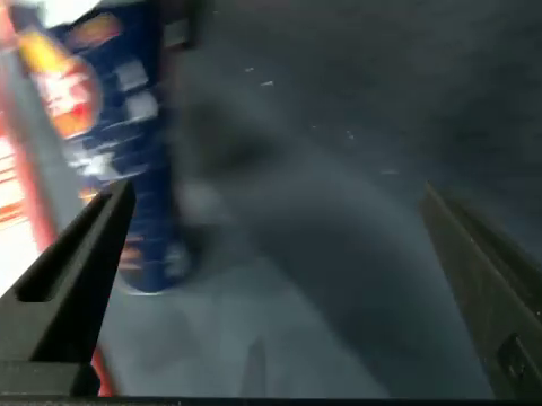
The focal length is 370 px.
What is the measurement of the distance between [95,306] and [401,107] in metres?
0.360

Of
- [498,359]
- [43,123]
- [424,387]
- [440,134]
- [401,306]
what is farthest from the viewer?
[43,123]

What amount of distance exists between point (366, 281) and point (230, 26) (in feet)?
1.332

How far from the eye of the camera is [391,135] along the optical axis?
399 millimetres

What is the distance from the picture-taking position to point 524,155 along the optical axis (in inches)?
12.16

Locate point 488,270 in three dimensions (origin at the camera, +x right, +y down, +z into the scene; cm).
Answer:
(5.2, 1.6, 9.0)

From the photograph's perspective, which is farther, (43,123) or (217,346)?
(43,123)

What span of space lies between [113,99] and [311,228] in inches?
8.77

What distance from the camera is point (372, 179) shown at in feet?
1.320

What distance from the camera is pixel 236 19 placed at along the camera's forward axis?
20.23 inches

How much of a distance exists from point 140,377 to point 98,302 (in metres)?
0.178

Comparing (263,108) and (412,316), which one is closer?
(412,316)

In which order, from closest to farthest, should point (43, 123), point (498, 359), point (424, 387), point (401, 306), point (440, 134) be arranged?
point (498, 359)
point (424, 387)
point (401, 306)
point (440, 134)
point (43, 123)

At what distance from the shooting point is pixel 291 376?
0.249 metres

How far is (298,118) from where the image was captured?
1.568ft

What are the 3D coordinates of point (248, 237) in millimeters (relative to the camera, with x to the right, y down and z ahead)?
(-21, 32, 338)

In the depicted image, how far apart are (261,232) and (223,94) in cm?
28.3

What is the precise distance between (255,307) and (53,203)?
233 mm

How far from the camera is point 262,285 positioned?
30.1 cm

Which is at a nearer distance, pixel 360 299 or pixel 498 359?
pixel 498 359

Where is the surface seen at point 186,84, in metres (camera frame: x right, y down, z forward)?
(-0.131, -0.185, 0.565)

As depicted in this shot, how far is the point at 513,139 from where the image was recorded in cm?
31.2

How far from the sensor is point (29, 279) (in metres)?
0.077
